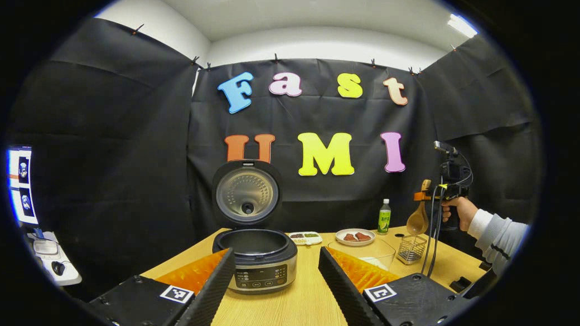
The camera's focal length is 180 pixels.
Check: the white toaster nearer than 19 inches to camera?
I can't spot any white toaster.
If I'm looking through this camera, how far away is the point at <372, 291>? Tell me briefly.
2.4 inches, roughly.
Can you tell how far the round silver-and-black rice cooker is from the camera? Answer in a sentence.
Its depth is about 12.9 inches.
